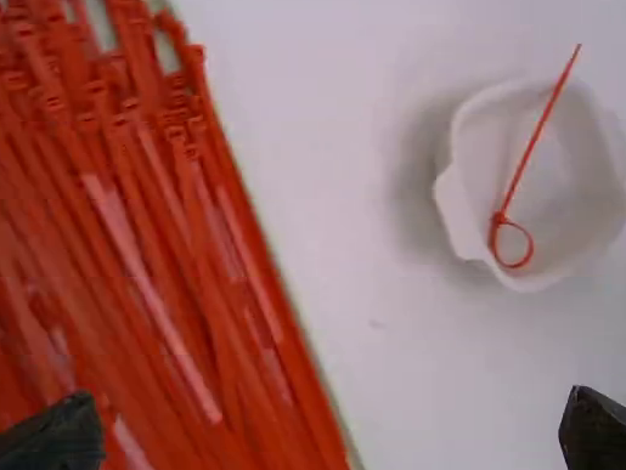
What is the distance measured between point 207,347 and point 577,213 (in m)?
0.34

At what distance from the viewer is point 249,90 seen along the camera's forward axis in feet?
0.93

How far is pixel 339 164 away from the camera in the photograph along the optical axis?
0.31 metres

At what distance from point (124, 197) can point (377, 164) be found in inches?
6.52

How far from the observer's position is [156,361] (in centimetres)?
22.2

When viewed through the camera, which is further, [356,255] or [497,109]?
[497,109]

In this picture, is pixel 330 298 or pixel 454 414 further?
pixel 454 414

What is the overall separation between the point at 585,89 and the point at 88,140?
1.220 ft

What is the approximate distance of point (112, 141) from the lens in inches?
8.84

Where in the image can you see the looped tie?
(498, 219)

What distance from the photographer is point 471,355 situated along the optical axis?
33.6 centimetres

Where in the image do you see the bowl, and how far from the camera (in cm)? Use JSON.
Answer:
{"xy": [593, 208], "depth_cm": 40.0}

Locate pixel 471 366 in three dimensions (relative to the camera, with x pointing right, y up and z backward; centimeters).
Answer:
(11.4, -9.4, -33.5)

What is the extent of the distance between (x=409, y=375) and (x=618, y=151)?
0.27 metres

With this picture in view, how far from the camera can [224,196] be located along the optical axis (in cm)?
25.0

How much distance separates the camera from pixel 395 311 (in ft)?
1.02

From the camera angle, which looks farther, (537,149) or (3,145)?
(537,149)

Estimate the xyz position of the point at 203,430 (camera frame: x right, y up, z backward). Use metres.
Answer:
(-0.053, -0.095, -0.230)

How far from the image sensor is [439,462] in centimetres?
31.1
